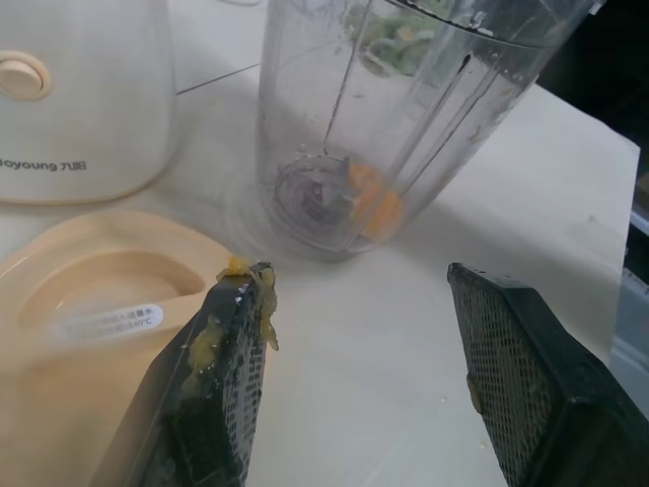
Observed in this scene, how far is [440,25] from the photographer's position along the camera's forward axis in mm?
120

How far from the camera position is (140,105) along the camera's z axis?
0.21 meters

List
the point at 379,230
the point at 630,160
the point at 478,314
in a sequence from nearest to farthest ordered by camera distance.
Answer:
the point at 478,314 < the point at 379,230 < the point at 630,160

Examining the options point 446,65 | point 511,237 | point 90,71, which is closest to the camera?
point 446,65

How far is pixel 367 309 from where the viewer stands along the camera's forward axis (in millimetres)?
231

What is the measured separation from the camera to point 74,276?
0.18 m

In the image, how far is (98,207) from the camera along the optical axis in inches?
8.94

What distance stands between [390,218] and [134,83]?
0.15 m

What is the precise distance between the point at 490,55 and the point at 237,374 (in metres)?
0.12

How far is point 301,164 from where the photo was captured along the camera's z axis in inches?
7.92

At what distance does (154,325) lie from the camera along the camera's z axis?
160mm

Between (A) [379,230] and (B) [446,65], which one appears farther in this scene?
(A) [379,230]

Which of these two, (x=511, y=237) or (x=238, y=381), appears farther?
(x=511, y=237)

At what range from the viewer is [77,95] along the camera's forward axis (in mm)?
185

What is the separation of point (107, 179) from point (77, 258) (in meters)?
0.06

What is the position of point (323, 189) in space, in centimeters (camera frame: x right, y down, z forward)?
(0.2, -2.7, 20.3)

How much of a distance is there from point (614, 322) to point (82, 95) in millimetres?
378

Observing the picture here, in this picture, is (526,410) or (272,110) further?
(272,110)

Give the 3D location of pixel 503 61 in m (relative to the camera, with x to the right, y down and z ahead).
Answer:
(0.061, -0.060, 0.131)

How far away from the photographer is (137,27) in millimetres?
186

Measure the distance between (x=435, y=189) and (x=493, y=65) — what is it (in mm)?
78

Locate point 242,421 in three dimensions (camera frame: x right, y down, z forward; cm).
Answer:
(-1.3, 3.2, 7.0)

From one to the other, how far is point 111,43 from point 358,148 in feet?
0.40
